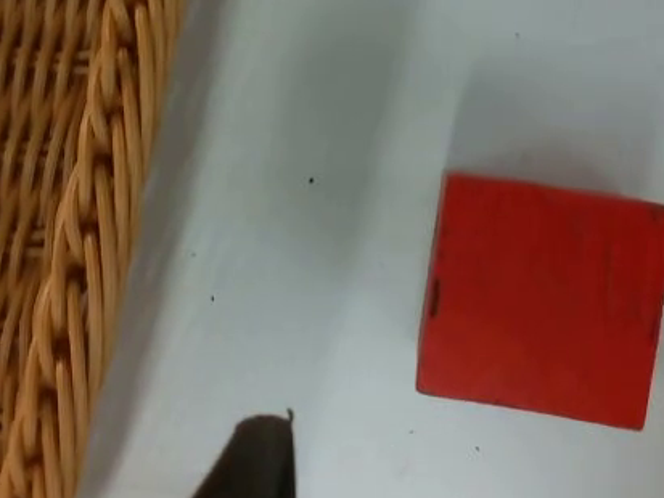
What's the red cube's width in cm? 4.9 cm.
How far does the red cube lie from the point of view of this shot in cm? 20.9 cm.
